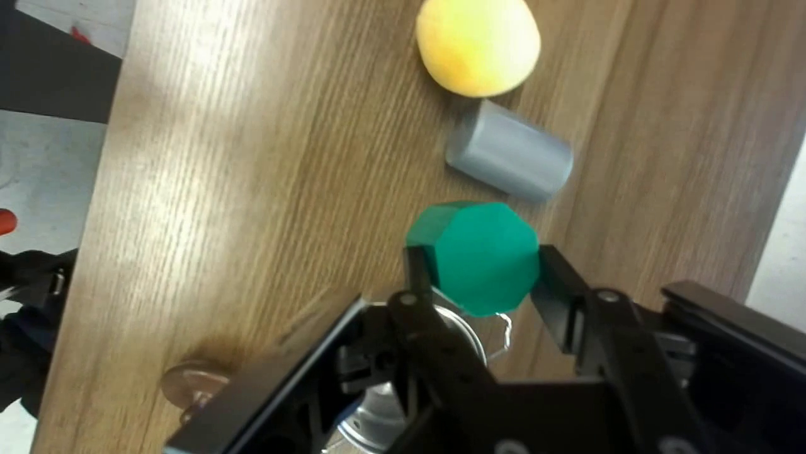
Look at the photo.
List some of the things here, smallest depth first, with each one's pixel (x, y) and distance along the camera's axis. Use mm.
- yellow ball: [470, 48], 225 mm
- gray cylinder: [493, 145], 255 mm
- brown round knob: [189, 386], 258 mm
- metal pot: [380, 419], 276 mm

